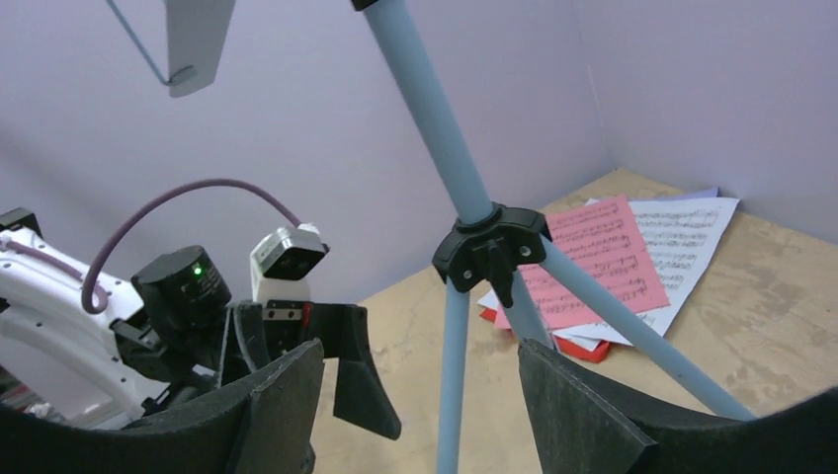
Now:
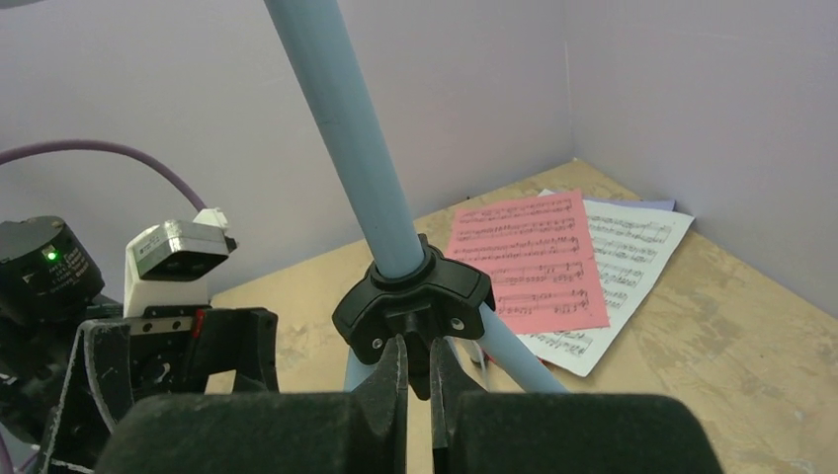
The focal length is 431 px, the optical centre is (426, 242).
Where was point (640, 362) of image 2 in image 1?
[705, 332]
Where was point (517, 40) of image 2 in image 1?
[543, 71]
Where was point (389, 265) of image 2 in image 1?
[469, 214]
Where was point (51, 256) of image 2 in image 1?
[198, 271]
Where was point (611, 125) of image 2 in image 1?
[643, 130]
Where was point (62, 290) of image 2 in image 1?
[206, 298]
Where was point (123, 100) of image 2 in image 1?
[219, 171]
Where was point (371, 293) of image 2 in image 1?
[458, 238]
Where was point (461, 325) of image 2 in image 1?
[528, 251]
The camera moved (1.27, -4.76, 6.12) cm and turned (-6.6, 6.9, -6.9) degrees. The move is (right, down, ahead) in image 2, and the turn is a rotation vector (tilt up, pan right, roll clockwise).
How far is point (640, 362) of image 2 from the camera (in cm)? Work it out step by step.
Same point in image 1: (705, 332)
Lens distortion: small
With the camera's turn undone = (705, 332) rotated by (6.6, -6.9, 6.9) degrees = (623, 304)
Disparity in y = 304 − 362 = -58 px
Pixels from centre = 304 − 242 = 62 px
Depth = (focal length × move down − pixels from centre × move ahead) ÷ disparity = (431 × (-4.76) − 62 × 6.12) ÷ (-58) = (-2051.56 − 379.44) ÷ (-58) = -2431 ÷ (-58) = 41.9 cm
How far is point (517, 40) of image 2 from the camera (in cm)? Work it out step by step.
Same point in image 1: (543, 71)
Lens distortion: small
With the camera's turn undone = (543, 71) rotated by (6.6, -6.9, 6.9) degrees = (516, 29)
Disparity in y = 29 − 40 = -11 px
Pixels from centre = 29 − 242 = -213 px
Depth = (focal length × move down − pixels from centre × move ahead) ÷ disparity = (431 × (-4.76) − (-213) × 6.12) ÷ (-11) = (-2051.56 − (-1303.56)) ÷ (-11) = -748 ÷ (-11) = 68.0 cm
